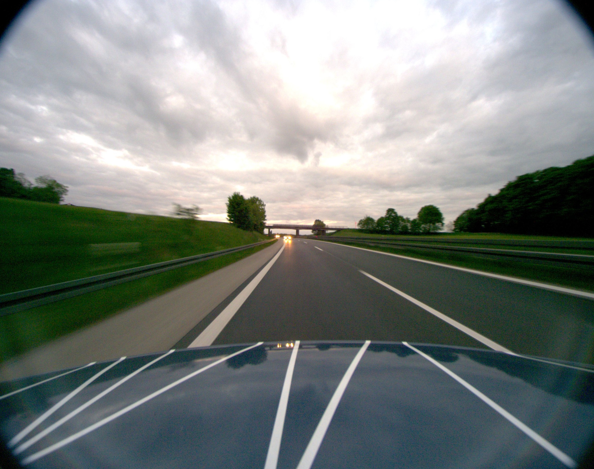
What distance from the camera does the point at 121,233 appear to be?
35.8 ft

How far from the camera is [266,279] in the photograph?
26.2 feet

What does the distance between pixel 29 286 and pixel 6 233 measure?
2967mm

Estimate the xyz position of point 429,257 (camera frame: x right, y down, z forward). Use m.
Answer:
(7.84, 1.21, 12.41)

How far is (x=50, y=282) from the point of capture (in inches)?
214

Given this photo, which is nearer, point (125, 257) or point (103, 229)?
point (125, 257)

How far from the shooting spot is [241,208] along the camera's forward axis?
44078mm

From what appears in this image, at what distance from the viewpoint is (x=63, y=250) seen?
718 centimetres

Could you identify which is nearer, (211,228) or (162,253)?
(162,253)

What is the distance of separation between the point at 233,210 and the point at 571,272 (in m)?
44.5

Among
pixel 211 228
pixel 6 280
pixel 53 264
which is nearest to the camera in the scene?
pixel 6 280

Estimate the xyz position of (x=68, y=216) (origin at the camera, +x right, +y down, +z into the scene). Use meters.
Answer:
(-11.28, -1.00, 10.24)

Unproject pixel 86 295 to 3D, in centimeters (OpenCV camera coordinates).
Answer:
(-415, 115, 408)

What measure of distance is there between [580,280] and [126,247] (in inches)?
655

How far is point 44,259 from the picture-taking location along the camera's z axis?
6377 millimetres

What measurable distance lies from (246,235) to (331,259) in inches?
1025

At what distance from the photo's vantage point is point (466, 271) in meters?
8.40

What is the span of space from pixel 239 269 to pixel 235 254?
4388mm

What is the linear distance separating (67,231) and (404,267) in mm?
14671

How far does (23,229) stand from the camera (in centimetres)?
745

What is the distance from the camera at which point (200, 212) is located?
18.3 meters

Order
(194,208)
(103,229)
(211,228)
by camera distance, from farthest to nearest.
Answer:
(211,228) → (194,208) → (103,229)

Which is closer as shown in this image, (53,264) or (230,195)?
(53,264)
